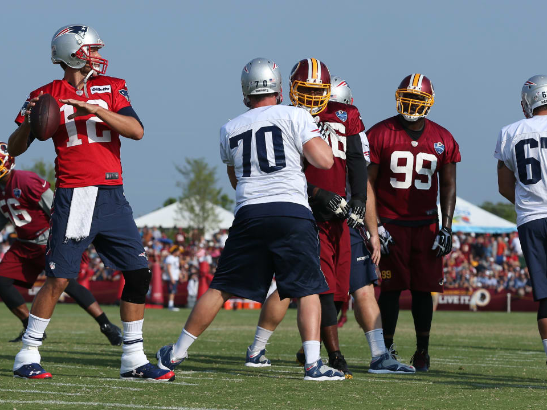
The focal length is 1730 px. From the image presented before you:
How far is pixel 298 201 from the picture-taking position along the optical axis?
35.1ft

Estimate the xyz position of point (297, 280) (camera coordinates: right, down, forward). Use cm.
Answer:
(15, 46, 1062)

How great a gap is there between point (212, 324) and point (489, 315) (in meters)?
14.8

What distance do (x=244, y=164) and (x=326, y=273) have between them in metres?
1.74

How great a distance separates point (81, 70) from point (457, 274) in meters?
44.6

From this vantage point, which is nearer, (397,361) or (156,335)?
(397,361)

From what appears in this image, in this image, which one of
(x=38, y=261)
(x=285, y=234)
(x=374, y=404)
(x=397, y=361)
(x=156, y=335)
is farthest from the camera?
(x=156, y=335)

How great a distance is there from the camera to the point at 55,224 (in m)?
10.9

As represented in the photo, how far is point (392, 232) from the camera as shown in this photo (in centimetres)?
1377

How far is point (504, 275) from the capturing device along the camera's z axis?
176 ft

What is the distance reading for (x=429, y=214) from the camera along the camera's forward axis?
1381 centimetres

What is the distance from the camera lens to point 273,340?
20048mm

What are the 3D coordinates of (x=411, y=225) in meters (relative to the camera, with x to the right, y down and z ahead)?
(1.09, 0.16, 13.70)

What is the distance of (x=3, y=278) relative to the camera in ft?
58.7

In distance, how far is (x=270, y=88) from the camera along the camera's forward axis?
1101 cm

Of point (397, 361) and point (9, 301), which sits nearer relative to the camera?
point (397, 361)

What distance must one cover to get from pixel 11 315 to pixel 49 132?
84.1ft

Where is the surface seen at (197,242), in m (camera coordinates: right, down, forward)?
(-3.39, 1.66, 76.91)

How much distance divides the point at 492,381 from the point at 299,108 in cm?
232

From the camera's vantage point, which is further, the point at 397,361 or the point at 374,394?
the point at 397,361

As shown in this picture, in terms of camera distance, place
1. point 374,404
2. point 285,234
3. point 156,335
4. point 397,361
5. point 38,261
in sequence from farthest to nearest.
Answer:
point 156,335
point 38,261
point 397,361
point 285,234
point 374,404

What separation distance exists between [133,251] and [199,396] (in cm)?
201

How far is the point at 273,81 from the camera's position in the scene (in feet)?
36.1
